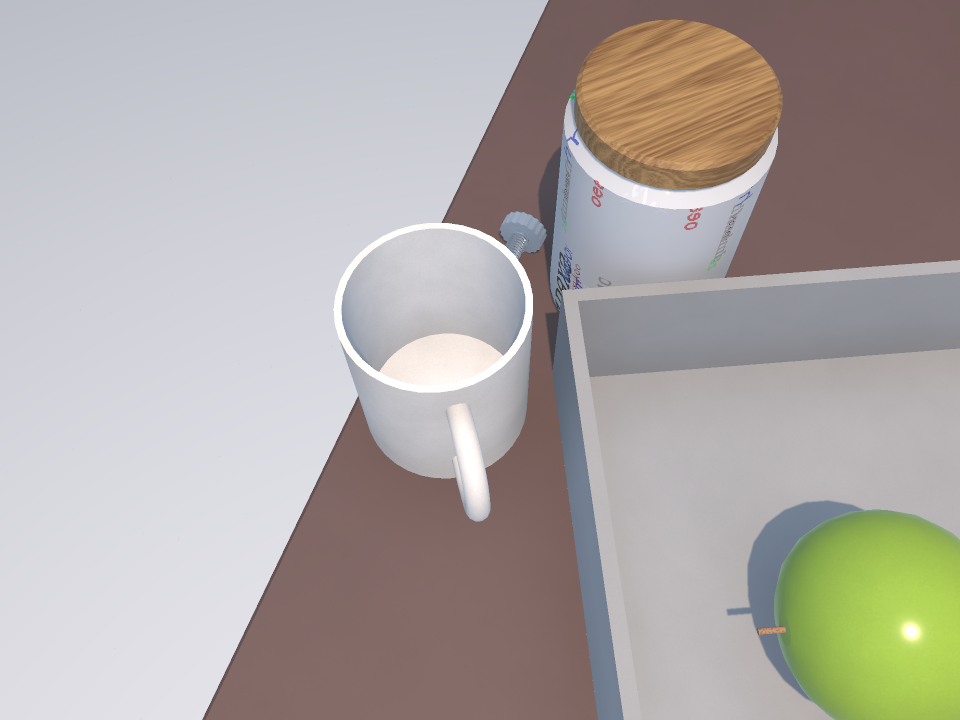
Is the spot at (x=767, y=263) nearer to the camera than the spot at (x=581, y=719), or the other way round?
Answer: the spot at (x=581, y=719)
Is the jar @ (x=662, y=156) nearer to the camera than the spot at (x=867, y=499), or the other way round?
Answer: the jar @ (x=662, y=156)
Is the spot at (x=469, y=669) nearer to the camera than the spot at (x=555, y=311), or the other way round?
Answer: the spot at (x=469, y=669)
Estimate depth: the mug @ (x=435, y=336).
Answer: approximately 17.1 in
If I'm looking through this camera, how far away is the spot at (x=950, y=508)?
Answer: approximately 15.2 in
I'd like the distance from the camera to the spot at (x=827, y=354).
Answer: approximately 16.5 in
